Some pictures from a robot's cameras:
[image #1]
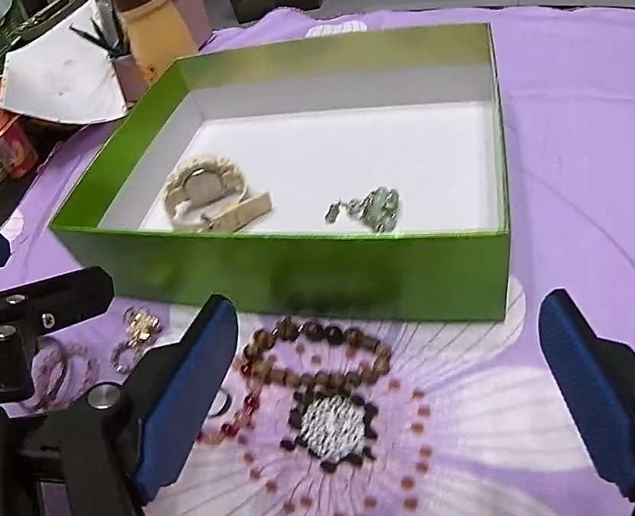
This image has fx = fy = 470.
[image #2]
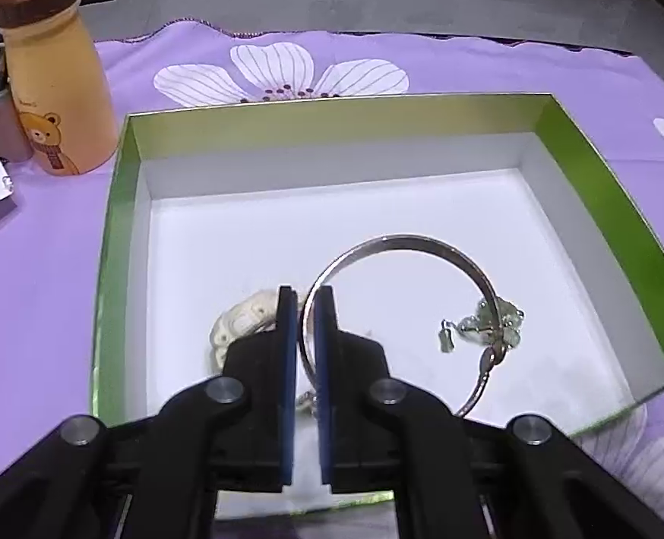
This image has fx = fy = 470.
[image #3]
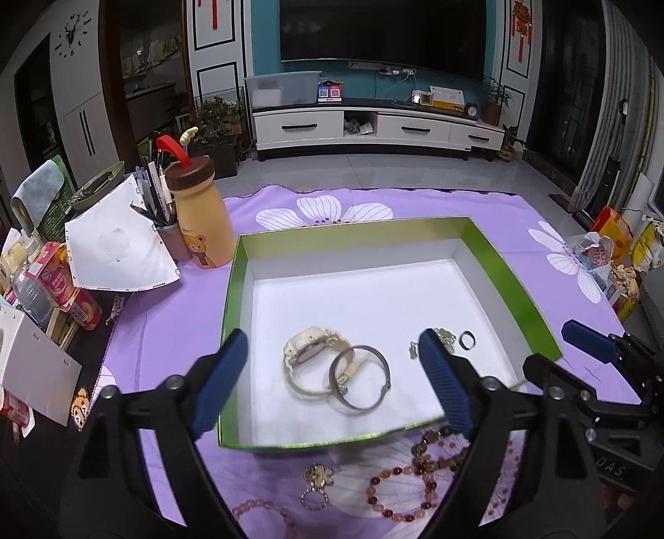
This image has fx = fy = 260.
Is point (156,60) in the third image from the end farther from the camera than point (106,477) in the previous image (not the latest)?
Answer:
yes
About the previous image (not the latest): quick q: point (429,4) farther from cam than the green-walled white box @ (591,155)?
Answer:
yes
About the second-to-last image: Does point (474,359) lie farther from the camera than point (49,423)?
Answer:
yes
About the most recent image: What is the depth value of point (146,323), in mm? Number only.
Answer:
248
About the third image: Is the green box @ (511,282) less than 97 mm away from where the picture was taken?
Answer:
no
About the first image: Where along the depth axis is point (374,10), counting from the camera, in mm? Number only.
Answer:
1520
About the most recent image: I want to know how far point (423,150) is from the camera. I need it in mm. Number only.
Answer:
1763
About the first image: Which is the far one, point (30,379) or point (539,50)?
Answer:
point (539,50)
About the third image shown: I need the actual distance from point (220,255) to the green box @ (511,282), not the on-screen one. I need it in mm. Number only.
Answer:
349
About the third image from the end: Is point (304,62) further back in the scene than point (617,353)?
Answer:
yes
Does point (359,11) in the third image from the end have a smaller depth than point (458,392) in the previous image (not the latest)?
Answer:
no
